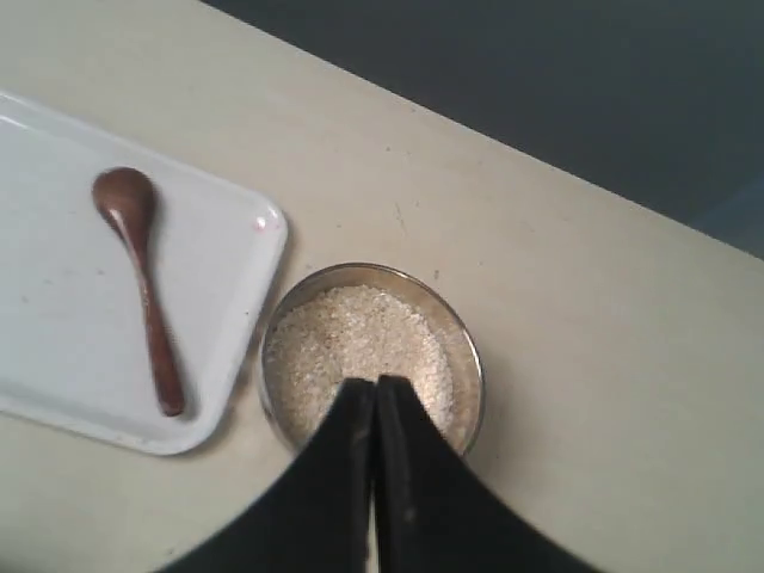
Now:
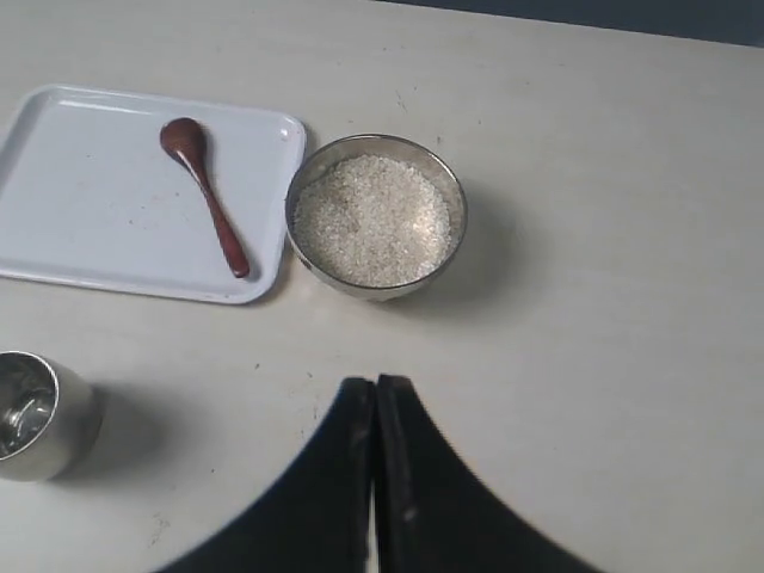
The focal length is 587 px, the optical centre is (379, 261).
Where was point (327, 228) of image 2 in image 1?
[306, 377]
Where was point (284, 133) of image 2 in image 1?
[261, 222]
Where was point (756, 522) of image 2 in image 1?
out of view
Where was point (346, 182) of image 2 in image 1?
[336, 314]
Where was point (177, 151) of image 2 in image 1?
[113, 212]
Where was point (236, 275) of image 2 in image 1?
[165, 411]
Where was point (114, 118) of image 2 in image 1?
[33, 145]
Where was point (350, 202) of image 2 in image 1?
[335, 340]
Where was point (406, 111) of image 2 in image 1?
[403, 229]
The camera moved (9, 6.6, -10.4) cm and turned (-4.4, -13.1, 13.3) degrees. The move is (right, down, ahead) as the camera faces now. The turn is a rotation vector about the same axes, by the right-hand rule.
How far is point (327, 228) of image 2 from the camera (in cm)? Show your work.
Same point in image 1: (306, 377)
Lens distortion: small
Corrected for the turn = (306, 377) rotated by (4.4, 13.1, -13.3) degrees = (463, 329)
Disparity in x = 463 - 327 = 136 px
Pixels from centre = 463 - 379 = 84 px
Depth = (focal length * move right - pixels from centre * move ahead) / disparity = (587 * 9 - 84 * (-10.4)) / 136 = (5283 - (-873.6)) / 136 = 6156.6 / 136 = 45.3 cm
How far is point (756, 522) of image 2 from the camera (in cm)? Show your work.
Same point in image 1: out of view, so can't triangulate
Depth: about 41.3 cm
